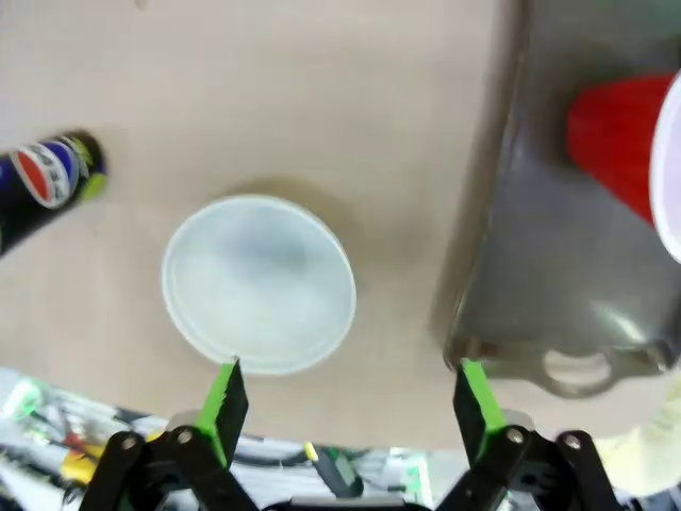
- pixel (553, 235) vs pixel (220, 388), which is further away
= pixel (553, 235)
- Judging from the image, how far is pixel (119, 473) from pixel (454, 352)? Use m. A rough figure will do. Leave out the unit.
= 0.24
- Could you tell me how far apart pixel (432, 408) and pixel (616, 428) really are? Use m. A rough figure will do. Leave out the unit.
= 0.27
- Give the range difference of pixel (417, 390) relative to pixel (119, 473). Use m. A rough figure will do. Leave out the unit.
= 0.23
- farther from camera: pixel (454, 352) or pixel (616, 428)?
= pixel (616, 428)
